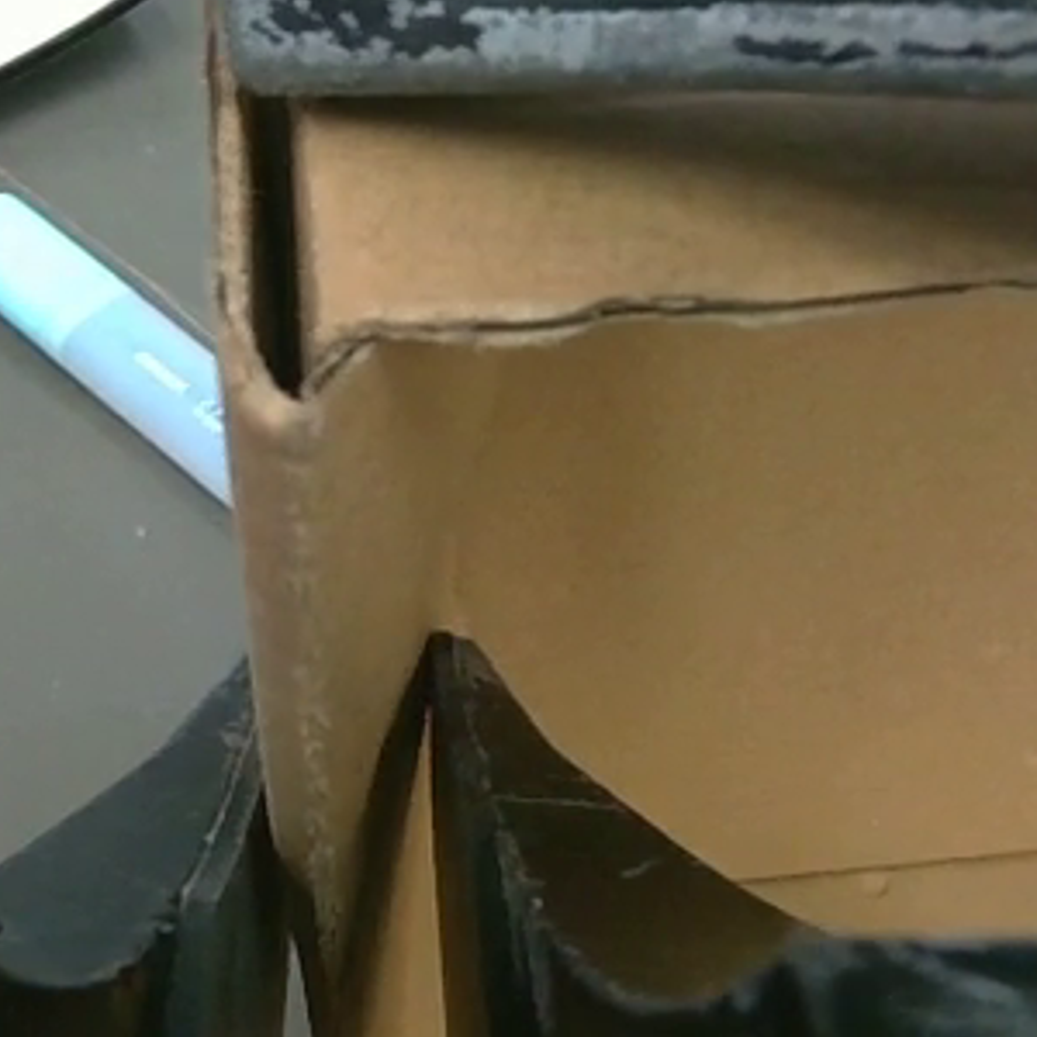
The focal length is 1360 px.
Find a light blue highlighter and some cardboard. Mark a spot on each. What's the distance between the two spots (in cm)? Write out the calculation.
Light blue highlighter: pixel (8, 254), depth ≈ 30.0 cm
Cardboard: pixel (931, 489), depth ≈ 17.9 cm
Gap across the image ≈ 16.3 cm
Depth gap = 30.0 - 17.9 = 12.1 cm
Distance = √(gap across the image² + depth gap²) = √(16.3² + 12.1²) = 20.3 cm
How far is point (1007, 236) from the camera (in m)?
0.066
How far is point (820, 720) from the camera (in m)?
0.203
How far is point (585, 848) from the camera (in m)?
0.089
